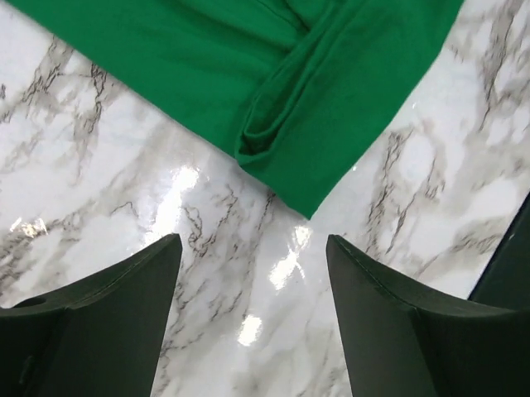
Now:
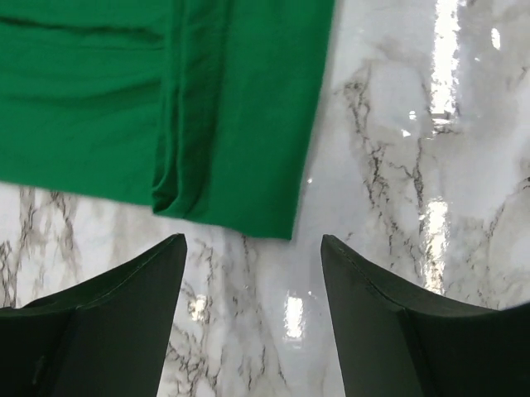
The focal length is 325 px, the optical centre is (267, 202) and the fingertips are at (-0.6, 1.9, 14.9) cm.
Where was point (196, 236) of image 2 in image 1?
[228, 182]
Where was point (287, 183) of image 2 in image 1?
[329, 180]
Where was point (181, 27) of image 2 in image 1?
[339, 32]
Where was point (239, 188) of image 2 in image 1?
[299, 166]
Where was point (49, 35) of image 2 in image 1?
out of view
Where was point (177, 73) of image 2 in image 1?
[319, 61]
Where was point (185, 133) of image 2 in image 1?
[299, 108]
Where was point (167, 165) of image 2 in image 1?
[275, 124]
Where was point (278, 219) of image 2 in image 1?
[308, 202]
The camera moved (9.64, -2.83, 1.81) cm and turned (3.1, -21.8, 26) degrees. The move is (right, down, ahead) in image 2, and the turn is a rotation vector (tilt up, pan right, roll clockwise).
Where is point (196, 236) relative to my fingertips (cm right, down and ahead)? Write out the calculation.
Same point in image 1: (228, 182)
Lens distortion: small
Corrected for the turn = (228, 182) rotated by (-3.1, 21.8, -26) degrees = (348, 190)
Disparity in x = 348 - 196 = 152 px
Pixels from centre = 348 - 267 = 81 px
Depth = (focal length * move right - pixels from centre * move ahead) / disparity = (325 * 9.64 - 81 * 1.81) / 152 = (3133 - 146.61) / 152 = 2986.39 / 152 = 19.6 cm
Right of the camera = (x - centre x) * depth / focal length = (196 - 267) * 19.6 / 325 = -4.3 cm
Down from the camera = (y - centre y) * depth / focal length = (236 - 202) * 19.6 / 325 = 2.1 cm
Offset = (right, down, depth) - fingertips = (-4.3, 2.1, 19.6) - (-0.6, 1.9, 14.9) = (-3.7, 0.2, 4.7) cm
Between the fingers? no
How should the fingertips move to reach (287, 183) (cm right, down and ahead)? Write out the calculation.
Same point in image 1: (329, 180)
Lens distortion: small
Corrected for the turn = (329, 180) rotated by (-3.1, 21.8, -26) degrees = (454, 136)
Disparity in x = 454 - 287 = 167 px
Pixels from centre = 454 - 267 = 187 px
Depth = (focal length * move right - pixels from centre * move ahead) / disparity = (325 * 9.64 - 187 * 1.81) / 167 = (3133 - 338.47) / 167 = 2794.53 / 167 = 16.7 cm
Right of the camera = (x - centre x) * depth / focal length = (287 - 267) * 16.7 / 325 = 1.0 cm
Down from the camera = (y - centre y) * depth / focal length = (183 - 202) * 16.7 / 325 = -1.0 cm
Offset = (right, down, depth) - fingertips = (1.0, -1.0, 16.7) - (-0.6, 1.9, 14.9) = (1.6, -2.9, 1.8) cm
Between the fingers? no
